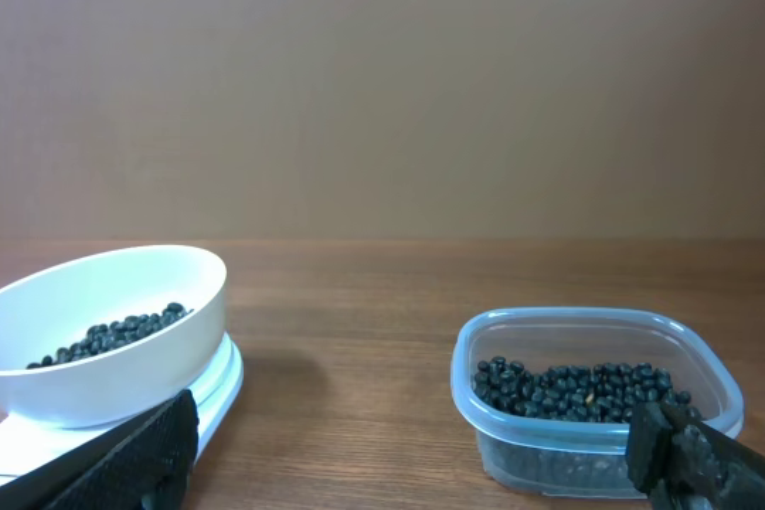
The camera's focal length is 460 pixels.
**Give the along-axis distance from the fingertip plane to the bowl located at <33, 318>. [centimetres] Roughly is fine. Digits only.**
22

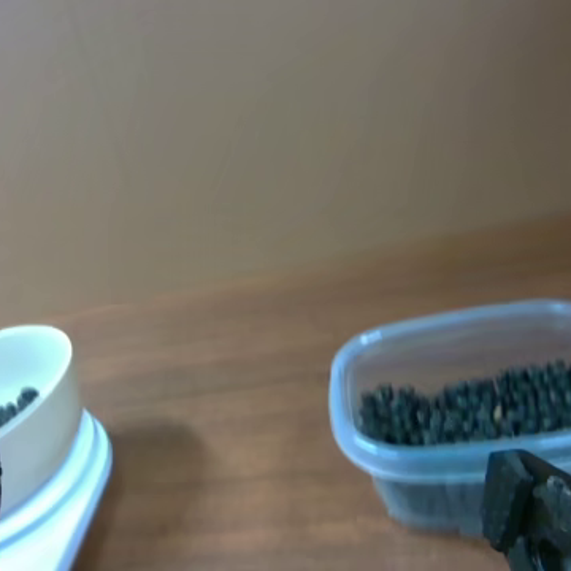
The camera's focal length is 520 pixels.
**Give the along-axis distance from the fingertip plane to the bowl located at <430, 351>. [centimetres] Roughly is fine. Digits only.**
21

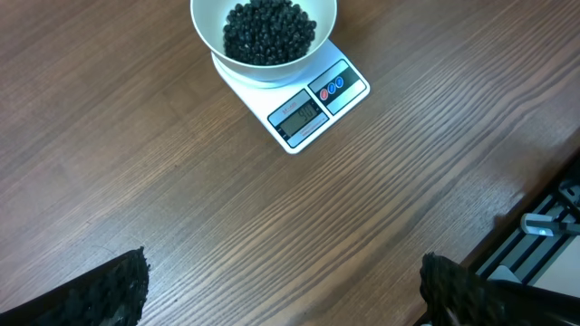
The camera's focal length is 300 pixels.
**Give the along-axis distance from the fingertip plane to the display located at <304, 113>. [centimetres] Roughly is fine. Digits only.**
31

